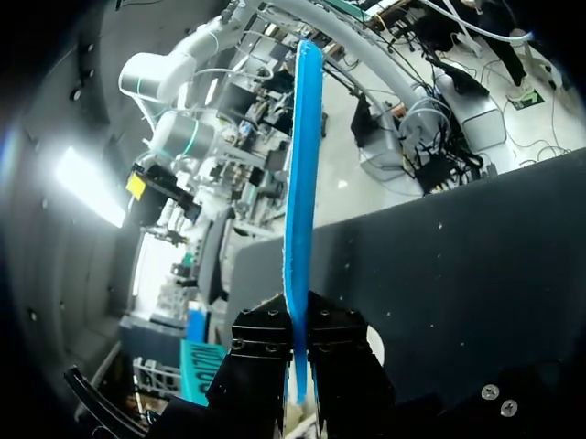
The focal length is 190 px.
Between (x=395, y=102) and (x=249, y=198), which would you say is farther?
(x=249, y=198)

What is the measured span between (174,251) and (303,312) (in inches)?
209.95

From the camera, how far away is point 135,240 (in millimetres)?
3861

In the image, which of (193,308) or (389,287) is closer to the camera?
(389,287)

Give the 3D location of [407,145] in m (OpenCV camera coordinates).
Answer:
(0.501, -0.363, 0.733)

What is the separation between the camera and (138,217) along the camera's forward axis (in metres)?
0.258

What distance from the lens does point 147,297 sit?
12.317 feet

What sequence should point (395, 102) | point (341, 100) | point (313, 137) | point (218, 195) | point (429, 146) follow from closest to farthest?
point (313, 137) < point (429, 146) < point (395, 102) < point (341, 100) < point (218, 195)

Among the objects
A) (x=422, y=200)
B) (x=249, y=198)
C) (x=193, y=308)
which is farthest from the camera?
(x=249, y=198)

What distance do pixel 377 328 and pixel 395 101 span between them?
63.46 inches

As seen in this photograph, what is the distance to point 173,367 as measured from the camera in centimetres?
110.8

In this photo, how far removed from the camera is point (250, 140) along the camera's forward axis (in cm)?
214.9

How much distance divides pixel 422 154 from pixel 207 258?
1.795m

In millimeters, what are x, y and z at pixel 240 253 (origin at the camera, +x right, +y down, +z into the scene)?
(-212, 105, 676)

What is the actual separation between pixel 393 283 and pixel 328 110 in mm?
2437

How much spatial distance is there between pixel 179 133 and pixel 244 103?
171.5cm

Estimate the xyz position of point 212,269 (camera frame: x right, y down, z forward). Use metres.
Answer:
(-0.572, 0.298, 1.179)

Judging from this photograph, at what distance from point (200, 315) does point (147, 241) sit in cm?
429.7

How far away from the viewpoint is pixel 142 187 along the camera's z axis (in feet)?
0.558

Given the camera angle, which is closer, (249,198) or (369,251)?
(369,251)

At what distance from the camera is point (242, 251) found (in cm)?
66.1

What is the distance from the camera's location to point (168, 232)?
1.263m

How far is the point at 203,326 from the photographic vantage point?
3.908ft
